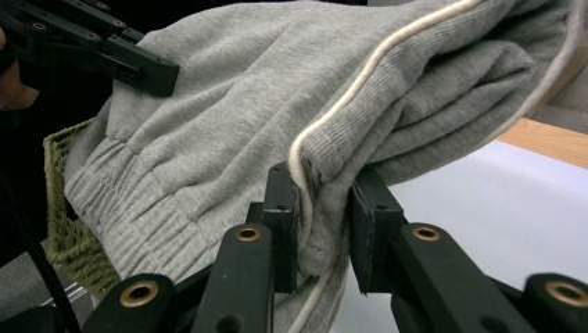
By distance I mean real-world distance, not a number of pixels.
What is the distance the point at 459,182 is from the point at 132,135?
343 mm

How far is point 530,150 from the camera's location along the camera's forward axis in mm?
385

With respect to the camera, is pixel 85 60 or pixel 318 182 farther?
pixel 85 60

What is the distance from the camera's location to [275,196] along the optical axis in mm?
83

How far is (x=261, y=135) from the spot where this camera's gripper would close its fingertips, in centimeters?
3.0

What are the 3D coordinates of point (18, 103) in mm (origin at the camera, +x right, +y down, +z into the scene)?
(-183, -42, 200)

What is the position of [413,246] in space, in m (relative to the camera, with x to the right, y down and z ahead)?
(0.026, 0.017, 0.065)

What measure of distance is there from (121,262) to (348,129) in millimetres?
132

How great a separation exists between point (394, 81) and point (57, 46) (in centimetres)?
17.6

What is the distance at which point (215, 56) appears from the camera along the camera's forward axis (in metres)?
0.169

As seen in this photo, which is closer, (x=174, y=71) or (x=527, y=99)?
(x=527, y=99)

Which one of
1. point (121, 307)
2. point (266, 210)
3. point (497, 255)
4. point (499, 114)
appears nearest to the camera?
point (121, 307)

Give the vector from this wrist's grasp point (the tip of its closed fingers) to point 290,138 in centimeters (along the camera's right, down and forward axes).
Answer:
(-1.0, -1.7, 0.1)

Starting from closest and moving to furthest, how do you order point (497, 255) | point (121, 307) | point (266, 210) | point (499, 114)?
point (121, 307)
point (266, 210)
point (499, 114)
point (497, 255)

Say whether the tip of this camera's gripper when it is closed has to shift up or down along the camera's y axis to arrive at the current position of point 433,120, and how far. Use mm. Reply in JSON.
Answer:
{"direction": "up", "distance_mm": 21}

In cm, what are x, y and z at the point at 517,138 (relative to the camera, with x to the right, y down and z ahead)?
(30.6, -3.8, 40.8)

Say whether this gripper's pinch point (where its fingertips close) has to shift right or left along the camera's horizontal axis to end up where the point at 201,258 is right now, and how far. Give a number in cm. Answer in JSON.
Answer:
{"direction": "left", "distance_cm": 4.7}

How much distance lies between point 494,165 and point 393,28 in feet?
1.130

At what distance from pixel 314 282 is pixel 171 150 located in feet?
0.370

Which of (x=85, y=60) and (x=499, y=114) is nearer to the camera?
(x=499, y=114)

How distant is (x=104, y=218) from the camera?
174 millimetres

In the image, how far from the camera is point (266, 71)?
0.473 feet

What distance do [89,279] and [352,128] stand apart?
0.270 m

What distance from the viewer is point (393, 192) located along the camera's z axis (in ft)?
1.197

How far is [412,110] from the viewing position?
3.56 inches

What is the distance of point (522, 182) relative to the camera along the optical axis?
33.7 cm

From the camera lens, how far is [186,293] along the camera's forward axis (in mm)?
64
